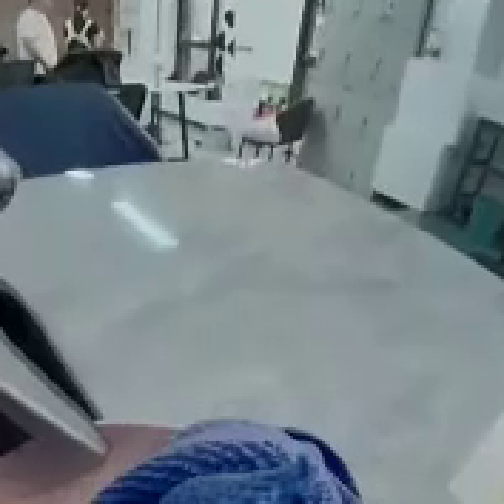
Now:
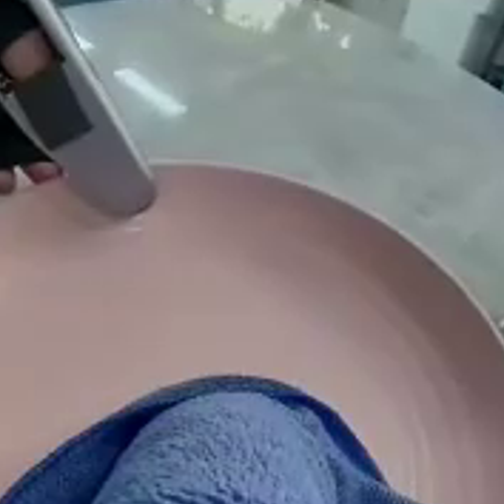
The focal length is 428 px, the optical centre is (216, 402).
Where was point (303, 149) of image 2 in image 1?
[266, 363]
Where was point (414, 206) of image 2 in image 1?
[376, 423]
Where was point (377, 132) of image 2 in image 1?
[342, 332]
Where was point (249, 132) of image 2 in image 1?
[214, 344]
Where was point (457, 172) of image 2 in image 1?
[421, 371]
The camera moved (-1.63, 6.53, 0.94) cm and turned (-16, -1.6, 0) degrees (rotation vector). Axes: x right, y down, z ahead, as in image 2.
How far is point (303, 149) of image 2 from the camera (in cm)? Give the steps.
Match in image 1: (266, 363)
Lens distortion: too large to triangulate
Depth ≈ 26.4 cm
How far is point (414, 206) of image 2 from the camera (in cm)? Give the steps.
Match in image 1: (376, 423)
Lens distortion: too large to triangulate
Depth ≈ 24.5 cm
